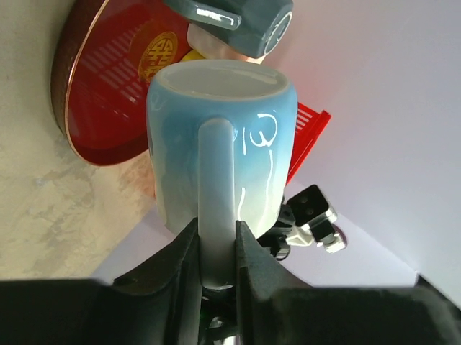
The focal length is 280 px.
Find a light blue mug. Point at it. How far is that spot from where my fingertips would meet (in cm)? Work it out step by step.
Where the fingertips would meet: pixel (219, 221), depth ≈ 14.8 cm
Light blue mug: pixel (221, 115), depth ≈ 12.4 cm
Forward = object depth − fingertip depth = 12.4 − 14.8 = -2.4 cm
Right of the fingertips ≈ 0.2 cm
Down from the fingertips ≈ -5.1 cm
Total distance = √(forward² + right² + down²) = √((-2.4)² + 0.2² + (-5.1)²) = 5.6 cm
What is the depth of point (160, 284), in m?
0.064
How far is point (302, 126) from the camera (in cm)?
66.7
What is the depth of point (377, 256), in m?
1.017
